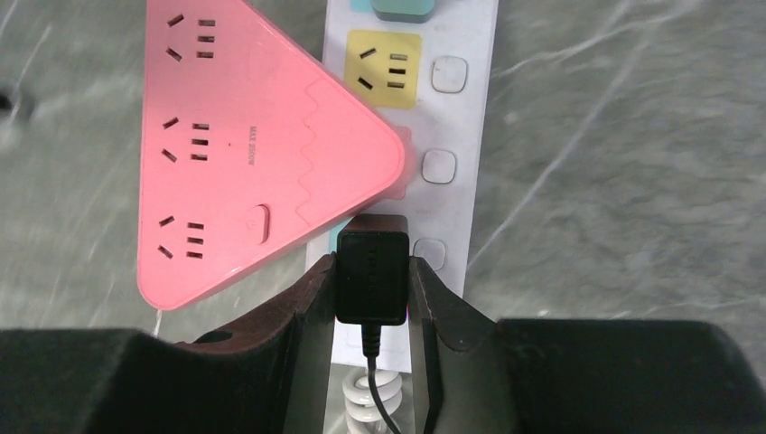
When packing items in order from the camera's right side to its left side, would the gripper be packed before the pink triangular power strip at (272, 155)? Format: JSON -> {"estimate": "yes"}
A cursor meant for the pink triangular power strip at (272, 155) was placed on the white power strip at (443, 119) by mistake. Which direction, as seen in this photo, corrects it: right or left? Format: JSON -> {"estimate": "left"}
